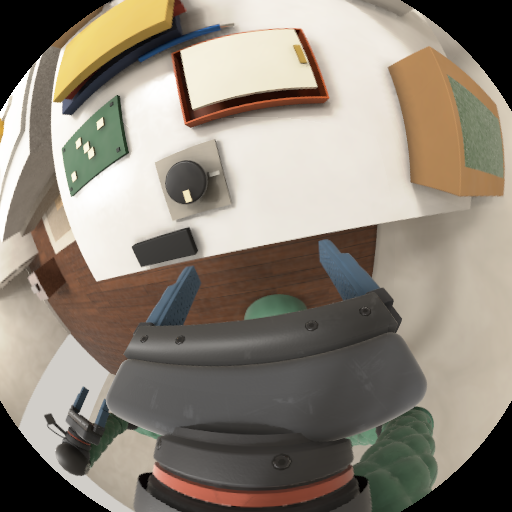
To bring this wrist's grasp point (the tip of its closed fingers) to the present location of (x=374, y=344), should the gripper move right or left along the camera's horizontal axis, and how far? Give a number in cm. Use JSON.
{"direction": "right", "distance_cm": 3.6}

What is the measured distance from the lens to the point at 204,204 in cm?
27.3

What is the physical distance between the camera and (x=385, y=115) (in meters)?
0.189

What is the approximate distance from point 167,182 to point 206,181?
6.2 cm

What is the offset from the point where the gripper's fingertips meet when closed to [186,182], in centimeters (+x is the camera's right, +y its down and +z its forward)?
(-10.1, -11.3, 7.7)

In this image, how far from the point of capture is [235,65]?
0.471 feet

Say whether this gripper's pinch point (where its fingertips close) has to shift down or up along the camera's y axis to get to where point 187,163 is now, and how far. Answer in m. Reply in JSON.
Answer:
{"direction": "up", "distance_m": 0.139}

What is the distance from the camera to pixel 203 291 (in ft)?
4.263

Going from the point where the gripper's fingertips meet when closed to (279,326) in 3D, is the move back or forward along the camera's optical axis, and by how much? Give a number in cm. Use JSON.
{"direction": "back", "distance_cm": 9.4}

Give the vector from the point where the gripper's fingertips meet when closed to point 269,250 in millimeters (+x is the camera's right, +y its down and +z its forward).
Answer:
(87, -42, 986)

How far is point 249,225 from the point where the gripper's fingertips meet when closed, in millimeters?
157

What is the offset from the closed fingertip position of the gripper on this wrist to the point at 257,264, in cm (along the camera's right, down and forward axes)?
(1.0, 5.1, 103.4)

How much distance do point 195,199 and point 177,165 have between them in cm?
6.0

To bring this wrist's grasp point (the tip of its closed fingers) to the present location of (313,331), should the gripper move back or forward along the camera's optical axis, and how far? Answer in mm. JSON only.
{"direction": "back", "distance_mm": 100}

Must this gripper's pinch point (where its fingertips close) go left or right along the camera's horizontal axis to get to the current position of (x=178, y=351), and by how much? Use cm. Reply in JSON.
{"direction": "left", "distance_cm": 2.9}

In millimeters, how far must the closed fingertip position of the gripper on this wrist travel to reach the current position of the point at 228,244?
171

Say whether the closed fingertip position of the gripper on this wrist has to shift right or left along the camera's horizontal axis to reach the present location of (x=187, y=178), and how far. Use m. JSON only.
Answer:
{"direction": "left", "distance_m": 0.099}

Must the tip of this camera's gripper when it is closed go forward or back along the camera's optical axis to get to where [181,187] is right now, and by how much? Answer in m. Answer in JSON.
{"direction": "forward", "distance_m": 0.080}

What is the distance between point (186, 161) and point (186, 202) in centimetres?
6.2

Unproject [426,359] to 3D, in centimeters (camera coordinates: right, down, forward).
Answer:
(96.4, 58.5, 53.8)
